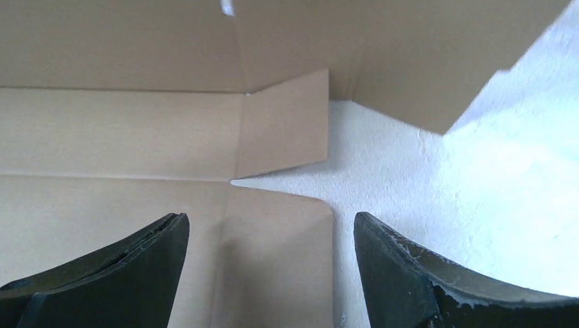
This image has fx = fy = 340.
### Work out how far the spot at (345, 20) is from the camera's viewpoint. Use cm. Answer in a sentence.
The distance between the lens and the spot at (345, 20) is 14.6 cm.

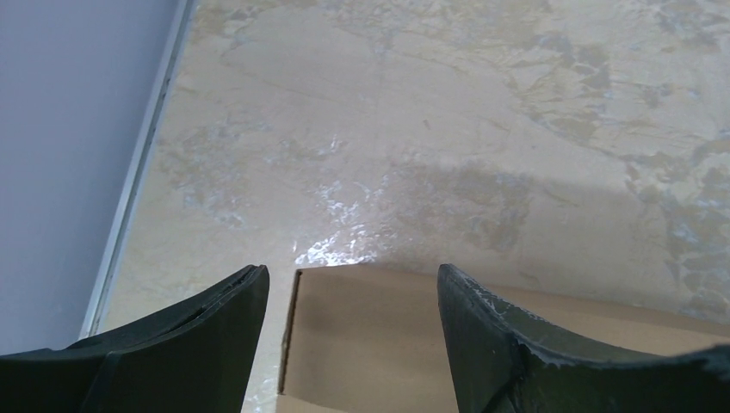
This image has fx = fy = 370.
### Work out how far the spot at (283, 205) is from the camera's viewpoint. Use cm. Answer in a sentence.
The distance between the lens and the spot at (283, 205) is 37.6 cm.

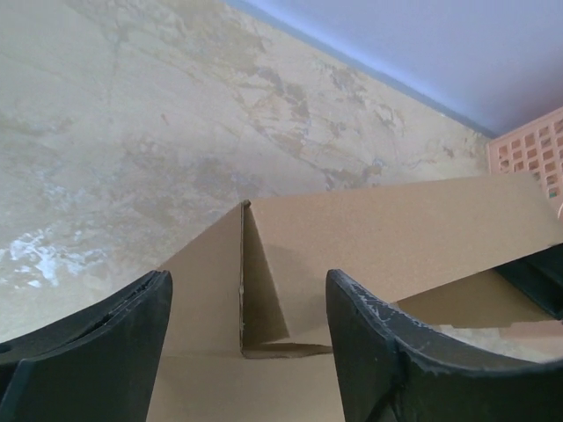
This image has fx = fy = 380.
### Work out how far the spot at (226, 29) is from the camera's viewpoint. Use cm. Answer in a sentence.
The distance between the lens and the spot at (226, 29) is 44.3 cm.

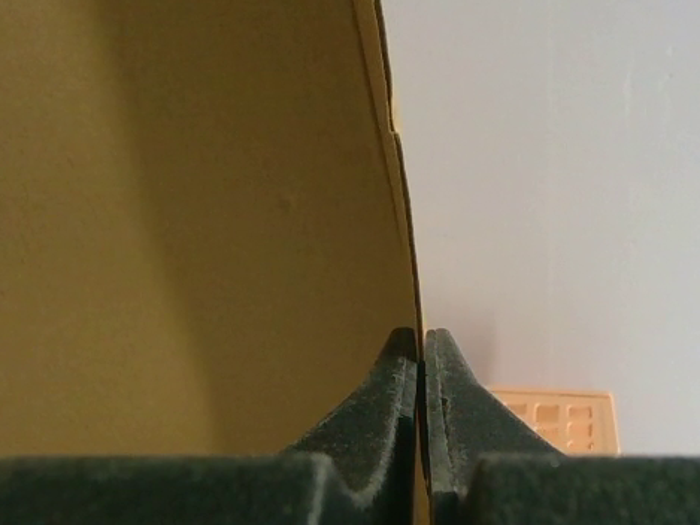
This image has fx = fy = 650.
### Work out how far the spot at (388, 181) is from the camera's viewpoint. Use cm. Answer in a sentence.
The distance between the lens and the spot at (388, 181) is 16.9 cm.

